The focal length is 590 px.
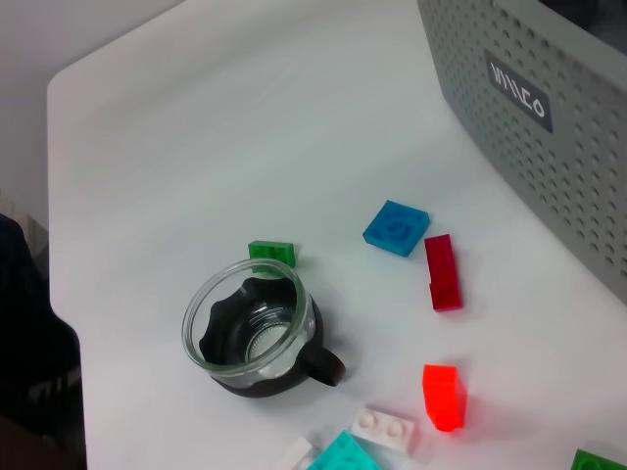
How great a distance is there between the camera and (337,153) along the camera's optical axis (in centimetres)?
46.0

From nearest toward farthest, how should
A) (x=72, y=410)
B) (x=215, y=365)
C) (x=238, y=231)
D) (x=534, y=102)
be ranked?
(x=534, y=102) < (x=215, y=365) < (x=238, y=231) < (x=72, y=410)

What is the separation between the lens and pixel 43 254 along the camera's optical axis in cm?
169.4

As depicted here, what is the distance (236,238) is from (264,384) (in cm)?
14.6

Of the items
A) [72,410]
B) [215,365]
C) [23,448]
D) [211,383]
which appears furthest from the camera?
[72,410]

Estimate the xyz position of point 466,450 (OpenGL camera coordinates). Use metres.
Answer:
(0.073, -0.105, -0.294)

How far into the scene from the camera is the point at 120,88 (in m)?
0.649

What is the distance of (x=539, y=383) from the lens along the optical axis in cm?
30.1

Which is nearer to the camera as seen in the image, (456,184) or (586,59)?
(586,59)

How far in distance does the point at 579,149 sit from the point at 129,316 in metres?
0.322

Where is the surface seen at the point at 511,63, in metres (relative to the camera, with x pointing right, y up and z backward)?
(0.088, 0.080, -0.272)

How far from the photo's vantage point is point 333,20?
577mm

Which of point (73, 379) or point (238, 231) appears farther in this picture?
point (73, 379)

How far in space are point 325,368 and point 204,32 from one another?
46.8 centimetres

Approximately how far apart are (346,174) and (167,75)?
0.946 feet

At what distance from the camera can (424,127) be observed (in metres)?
0.441

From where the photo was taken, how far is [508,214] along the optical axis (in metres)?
0.368

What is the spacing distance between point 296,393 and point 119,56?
511 mm

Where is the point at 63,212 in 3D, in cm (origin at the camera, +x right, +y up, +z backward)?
(-23.4, 2.3, -54.7)

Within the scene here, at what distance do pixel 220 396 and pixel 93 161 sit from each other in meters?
0.318

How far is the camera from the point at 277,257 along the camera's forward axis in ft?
1.337

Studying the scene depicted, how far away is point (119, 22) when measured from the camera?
714mm
